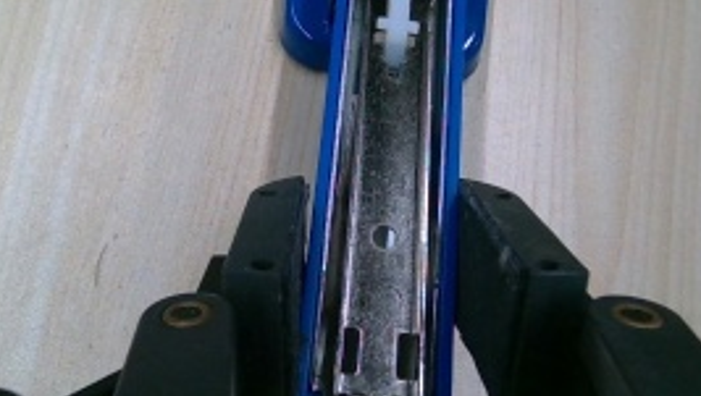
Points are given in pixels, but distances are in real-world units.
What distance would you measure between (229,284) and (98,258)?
6.4 centimetres

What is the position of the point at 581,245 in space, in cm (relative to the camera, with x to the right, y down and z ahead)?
(5.5, 1.1, 13.6)

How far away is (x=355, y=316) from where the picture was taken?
0.09 metres

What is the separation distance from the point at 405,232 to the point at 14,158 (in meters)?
0.09

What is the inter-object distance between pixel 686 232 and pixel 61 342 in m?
0.15

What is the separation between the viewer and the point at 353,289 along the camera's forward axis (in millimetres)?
92

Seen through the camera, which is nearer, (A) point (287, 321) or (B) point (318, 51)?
(A) point (287, 321)

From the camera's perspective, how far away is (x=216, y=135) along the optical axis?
136mm

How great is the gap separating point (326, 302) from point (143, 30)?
0.299 ft

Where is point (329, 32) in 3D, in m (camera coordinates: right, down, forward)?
(-0.005, -0.039, 0.136)

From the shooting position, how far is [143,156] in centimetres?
13.2

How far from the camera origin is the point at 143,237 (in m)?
0.13

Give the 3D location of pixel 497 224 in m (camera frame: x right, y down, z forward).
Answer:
(0.022, 0.004, 0.084)

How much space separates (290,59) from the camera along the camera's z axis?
144 mm

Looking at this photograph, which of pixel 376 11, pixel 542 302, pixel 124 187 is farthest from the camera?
pixel 124 187

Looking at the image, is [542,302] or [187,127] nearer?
[542,302]

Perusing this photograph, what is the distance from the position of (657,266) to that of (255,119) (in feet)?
0.34

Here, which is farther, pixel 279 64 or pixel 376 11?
pixel 279 64

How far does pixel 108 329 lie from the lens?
12.0 centimetres

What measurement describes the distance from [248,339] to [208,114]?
0.249 feet

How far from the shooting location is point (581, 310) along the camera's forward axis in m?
0.07

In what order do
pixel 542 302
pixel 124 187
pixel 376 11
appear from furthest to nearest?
1. pixel 124 187
2. pixel 376 11
3. pixel 542 302

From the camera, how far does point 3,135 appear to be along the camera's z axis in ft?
0.43
